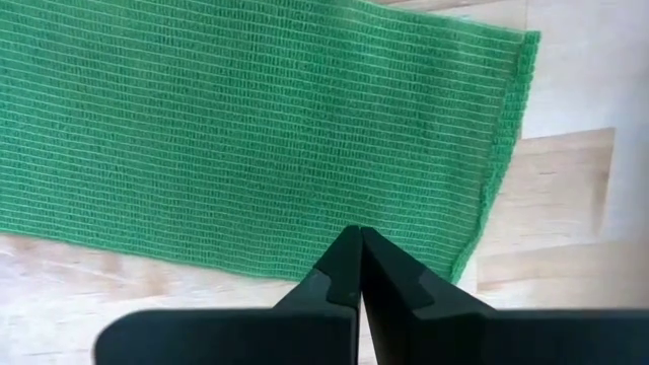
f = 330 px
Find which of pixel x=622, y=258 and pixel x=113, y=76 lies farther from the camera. pixel x=622, y=258
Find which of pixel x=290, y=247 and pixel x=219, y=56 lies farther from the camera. pixel x=290, y=247
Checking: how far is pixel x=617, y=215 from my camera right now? around 0.118 m
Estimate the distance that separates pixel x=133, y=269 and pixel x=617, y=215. around 0.182 m
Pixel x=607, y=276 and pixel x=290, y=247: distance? around 0.123 m
